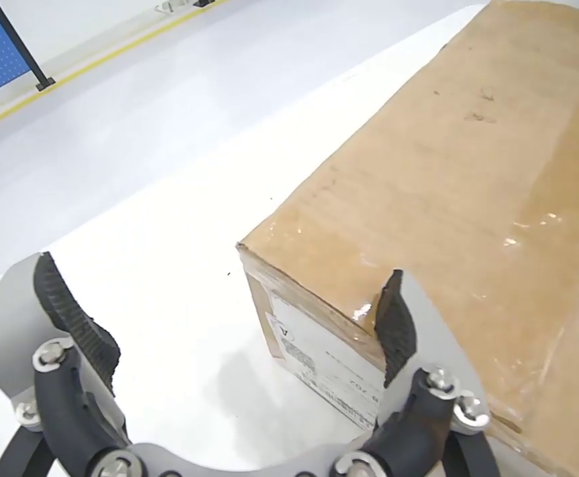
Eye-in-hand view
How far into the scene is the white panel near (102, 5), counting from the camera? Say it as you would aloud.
two hundred eleven centimetres
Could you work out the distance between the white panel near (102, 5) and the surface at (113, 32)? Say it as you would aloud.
eighteen centimetres
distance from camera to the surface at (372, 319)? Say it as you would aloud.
twelve centimetres
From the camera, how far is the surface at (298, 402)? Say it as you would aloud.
twenty-five centimetres
